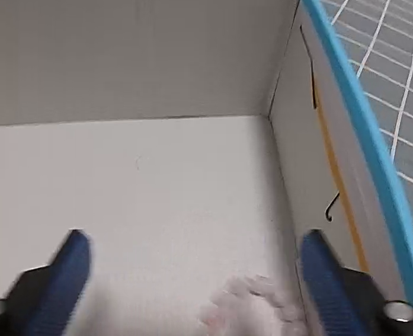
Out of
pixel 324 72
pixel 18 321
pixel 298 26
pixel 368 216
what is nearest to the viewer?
pixel 18 321

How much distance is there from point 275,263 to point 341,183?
0.09m

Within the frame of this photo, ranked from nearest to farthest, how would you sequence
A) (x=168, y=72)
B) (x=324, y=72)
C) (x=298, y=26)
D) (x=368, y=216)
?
(x=368, y=216)
(x=324, y=72)
(x=298, y=26)
(x=168, y=72)

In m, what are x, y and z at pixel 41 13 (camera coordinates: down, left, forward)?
(-0.087, 0.094, 0.179)

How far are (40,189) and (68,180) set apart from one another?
21 mm

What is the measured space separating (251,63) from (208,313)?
15.5cm

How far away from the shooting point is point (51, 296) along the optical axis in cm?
8.0

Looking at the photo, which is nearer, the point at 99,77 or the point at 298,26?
the point at 298,26

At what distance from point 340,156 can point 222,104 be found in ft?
0.41

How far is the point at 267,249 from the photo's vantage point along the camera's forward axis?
0.717 feet

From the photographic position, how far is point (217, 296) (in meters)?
0.20

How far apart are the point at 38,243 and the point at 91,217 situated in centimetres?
3.9

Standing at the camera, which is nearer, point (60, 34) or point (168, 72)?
point (60, 34)

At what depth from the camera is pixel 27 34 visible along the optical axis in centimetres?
18.9

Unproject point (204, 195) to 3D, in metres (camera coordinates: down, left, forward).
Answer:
(0.018, 0.001, 0.236)

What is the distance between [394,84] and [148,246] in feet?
0.88

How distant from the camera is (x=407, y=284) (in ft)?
0.33

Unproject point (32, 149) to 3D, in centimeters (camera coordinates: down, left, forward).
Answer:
(-1.2, 12.7, 24.7)

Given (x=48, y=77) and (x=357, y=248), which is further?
(x=48, y=77)

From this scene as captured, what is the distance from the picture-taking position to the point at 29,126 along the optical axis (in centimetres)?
25.7

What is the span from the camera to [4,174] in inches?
9.25

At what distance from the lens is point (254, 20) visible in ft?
0.65

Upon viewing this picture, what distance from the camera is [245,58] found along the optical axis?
0.729 feet
